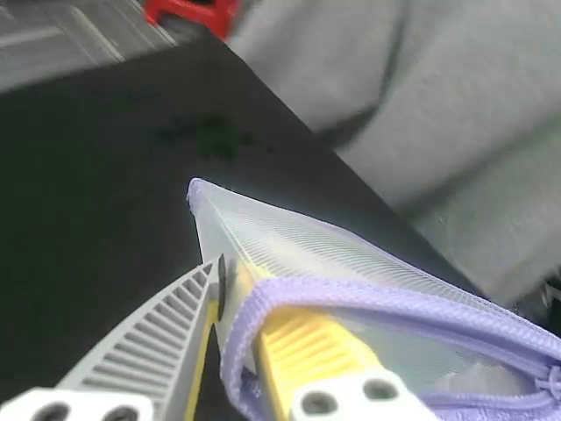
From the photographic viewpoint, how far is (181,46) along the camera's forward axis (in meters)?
0.53

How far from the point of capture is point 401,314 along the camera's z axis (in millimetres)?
114

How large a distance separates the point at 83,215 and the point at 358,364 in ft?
1.09

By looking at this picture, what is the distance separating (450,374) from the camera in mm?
130

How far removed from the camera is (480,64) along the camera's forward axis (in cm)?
47.5

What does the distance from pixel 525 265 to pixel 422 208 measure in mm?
170

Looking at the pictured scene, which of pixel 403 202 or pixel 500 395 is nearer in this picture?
pixel 500 395

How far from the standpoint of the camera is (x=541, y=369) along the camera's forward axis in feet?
0.42

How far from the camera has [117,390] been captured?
0.08 metres

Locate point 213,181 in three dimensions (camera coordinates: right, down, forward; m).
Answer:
(-0.060, -0.024, 0.411)

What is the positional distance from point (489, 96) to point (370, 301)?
0.48 m

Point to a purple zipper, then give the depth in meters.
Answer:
(403,303), 0.113 meters

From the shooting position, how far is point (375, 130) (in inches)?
24.15

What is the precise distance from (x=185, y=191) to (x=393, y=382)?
34.1 centimetres

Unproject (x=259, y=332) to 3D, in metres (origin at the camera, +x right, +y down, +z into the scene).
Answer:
(-0.003, 0.032, 0.101)

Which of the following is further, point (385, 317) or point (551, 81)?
point (551, 81)

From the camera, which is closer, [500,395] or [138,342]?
[138,342]

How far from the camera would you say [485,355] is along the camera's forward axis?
0.418ft
